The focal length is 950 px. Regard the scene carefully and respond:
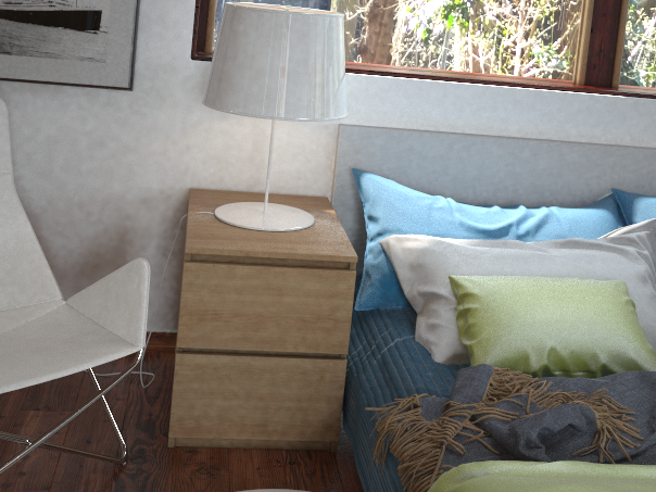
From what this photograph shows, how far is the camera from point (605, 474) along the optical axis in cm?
180

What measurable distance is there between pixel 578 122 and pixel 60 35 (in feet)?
5.41

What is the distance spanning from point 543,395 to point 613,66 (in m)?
1.48

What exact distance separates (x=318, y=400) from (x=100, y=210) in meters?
0.93

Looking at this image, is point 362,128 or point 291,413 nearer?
point 291,413

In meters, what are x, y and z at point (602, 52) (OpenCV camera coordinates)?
(0.93, -0.64, 3.13)

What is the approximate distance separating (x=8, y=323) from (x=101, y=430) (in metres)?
0.37

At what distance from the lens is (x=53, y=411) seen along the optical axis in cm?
264

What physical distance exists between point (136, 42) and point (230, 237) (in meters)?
0.72

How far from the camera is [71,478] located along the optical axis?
2.34 meters

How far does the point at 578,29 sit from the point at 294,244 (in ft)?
4.38

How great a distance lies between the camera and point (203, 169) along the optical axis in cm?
295

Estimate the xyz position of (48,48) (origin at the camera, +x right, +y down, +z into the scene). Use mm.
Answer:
(-827, -575, 2749)

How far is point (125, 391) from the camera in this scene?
109 inches

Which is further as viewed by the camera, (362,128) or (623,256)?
(362,128)

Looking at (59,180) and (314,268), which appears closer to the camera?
(314,268)

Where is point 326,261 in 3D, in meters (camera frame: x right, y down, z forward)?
(0.00, 0.03, 2.44)

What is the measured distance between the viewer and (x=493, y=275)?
2.51 meters

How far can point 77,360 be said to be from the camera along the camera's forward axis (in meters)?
2.17

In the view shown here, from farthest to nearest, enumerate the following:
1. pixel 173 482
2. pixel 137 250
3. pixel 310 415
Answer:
pixel 137 250
pixel 310 415
pixel 173 482

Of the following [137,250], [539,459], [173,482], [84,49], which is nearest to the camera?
[539,459]

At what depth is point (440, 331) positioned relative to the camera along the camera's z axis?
2450mm

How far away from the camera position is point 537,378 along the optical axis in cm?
218
